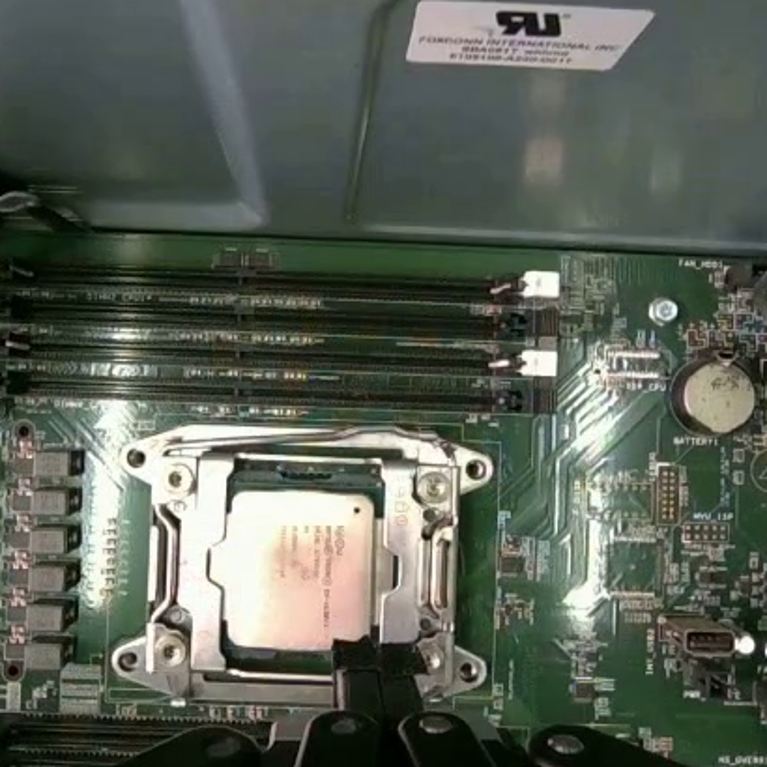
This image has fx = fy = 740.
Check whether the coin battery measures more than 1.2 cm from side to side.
Yes.
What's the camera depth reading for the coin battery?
20.2 cm.
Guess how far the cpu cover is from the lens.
20.0 cm.
